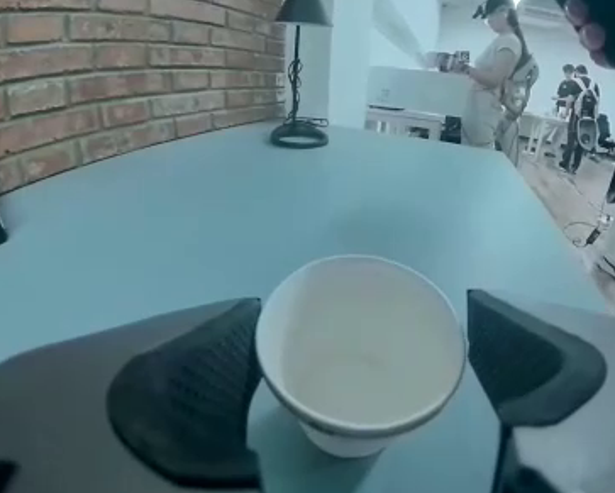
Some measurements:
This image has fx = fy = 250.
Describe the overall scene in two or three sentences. A gripper is positioned around a white cup at a blue-toned table beside a brick wall. A black lamp stands toward the far end of the table. In the background, several people wearing backpacks are standing in a bright room.
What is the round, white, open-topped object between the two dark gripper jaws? A paper cup
Which is at less depth: the spot at [561, 107] or the upright paper cup located at [361, 339]? Reply in plain English. Looks like the upright paper cup located at [361, 339].
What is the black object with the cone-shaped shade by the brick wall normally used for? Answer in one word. Lighting
Say which is nearer to the lens: the spot at [324, 80] or the spot at [171, 239]. Reply in plain English. The spot at [171, 239] is closest.
So how far away from us is the spot at [510, 24] in this picture? Reply in plain English. About 71.6 cm.
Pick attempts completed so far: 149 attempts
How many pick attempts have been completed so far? So far, 149 attempts have been completed.
